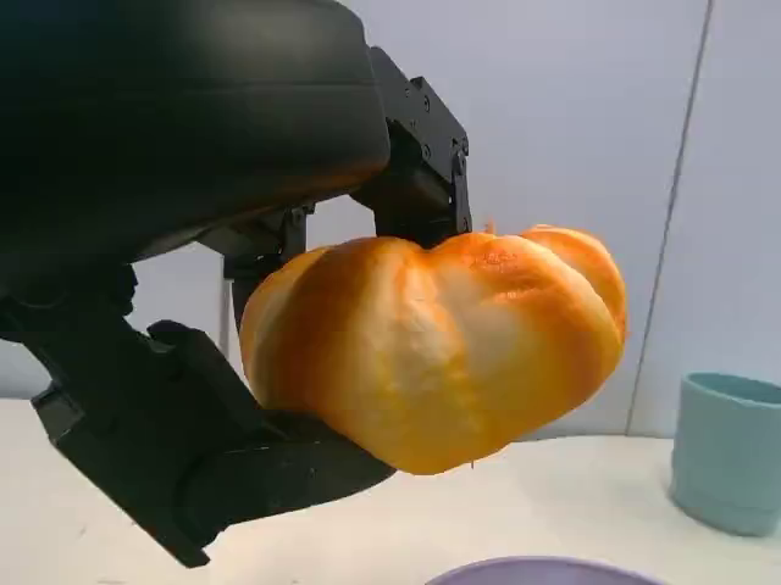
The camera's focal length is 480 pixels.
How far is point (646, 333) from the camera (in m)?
0.436
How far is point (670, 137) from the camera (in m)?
0.393
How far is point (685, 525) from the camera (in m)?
0.340
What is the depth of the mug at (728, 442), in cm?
34.9
